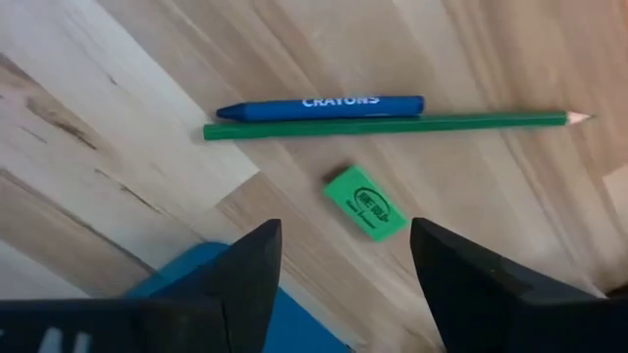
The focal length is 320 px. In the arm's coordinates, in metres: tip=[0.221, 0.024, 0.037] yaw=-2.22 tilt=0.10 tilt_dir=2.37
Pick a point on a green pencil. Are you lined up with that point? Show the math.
Green pencil: at (393, 125)
Going straight down, the gripper lands at: (342, 172)
Offset right in the picture ~ 0.021 m
Offset up in the picture ~ 0.024 m
Picture right, in the arm's axes = (cos(yaw), sin(yaw)) = (cos(-2.22), sin(-2.22)) = (-0.605, -0.797)
Picture up, in the arm's axes = (-sin(yaw), cos(yaw)) = (0.797, -0.605)
Move = offset right * picture right + offset up * picture up = 0.021 * (-0.605, -0.797) + 0.024 * (0.797, -0.605) = (0.006, -0.031) m
Goal = tip + move = (0.221, 0.024) + (0.006, -0.031) = (0.227, -0.007) m
Length of the move = sqrt(0.006**2 + (-0.031)**2) = 0.032 m
Lined up (within 0.02 m)? 0.032 >= 0.02, so no
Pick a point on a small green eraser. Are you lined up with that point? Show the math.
Small green eraser: at (365, 204)
Going straight down, the gripper lands at: (342, 172)
Offset right in the picture ~ 0.011 m
Offset up in the picture ~ -0.018 m
Picture right, in the arm's axes = (cos(yaw), sin(yaw)) = (cos(-2.22), sin(-2.22)) = (-0.605, -0.797)
Picture up, in the arm's axes = (-sin(yaw), cos(yaw)) = (0.797, -0.605)
Move = offset right * picture right + offset up * picture up = 0.011 * (-0.605, -0.797) + (-0.018) * (0.797, -0.605) = (-0.021, 0.002) m
Goal = tip + move = (0.221, 0.024) + (-0.021, 0.002) = (0.200, 0.026) m
Length of the move = sqrt((-0.021)**2 + 0.002**2) = 0.021 m
Lined up (within 0.02 m)? 0.021 >= 0.02, so no
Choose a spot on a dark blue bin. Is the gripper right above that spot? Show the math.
Dark blue bin: at (292, 322)
Going straight down, the gripper lands at: (342, 172)
Offset right in the picture ~ -0.028 m
Offset up in the picture ~ -0.103 m
Picture right, in the arm's axes = (cos(yaw), sin(yaw)) = (cos(-2.22), sin(-2.22)) = (-0.605, -0.797)
Picture up, in the arm's axes = (-sin(yaw), cos(yaw)) = (0.797, -0.605)
Move = offset right * picture right + offset up * picture up = -0.028 * (-0.605, -0.797) + (-0.103) * (0.797, -0.605) = (-0.065, 0.085) m
Goal = tip + move = (0.221, 0.024) + (-0.065, 0.085) = (0.156, 0.109) m
Length of the move = sqrt((-0.065)**2 + 0.085**2) = 0.107 m
Lined up (within 0.02 m)? 0.107 >= 0.02, so no
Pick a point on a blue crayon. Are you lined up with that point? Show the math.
Blue crayon: at (321, 106)
Going straight down, the gripper lands at: (342, 172)
Offset right in the picture ~ -0.011 m
Offset up in the picture ~ 0.032 m
Picture right, in the arm's axes = (cos(yaw), sin(yaw)) = (cos(-2.22), sin(-2.22)) = (-0.605, -0.797)
Picture up, in the arm's axes = (-sin(yaw), cos(yaw)) = (0.797, -0.605)
Move = offset right * picture right + offset up * picture up = -0.011 * (-0.605, -0.797) + 0.032 * (0.797, -0.605) = (0.032, -0.011) m
Goal = tip + move = (0.221, 0.024) + (0.032, -0.011) = (0.253, 0.013) m
Length of the move = sqrt(0.032**2 + (-0.011)**2) = 0.034 m
Lined up (within 0.02 m)? 0.034 >= 0.02, so no
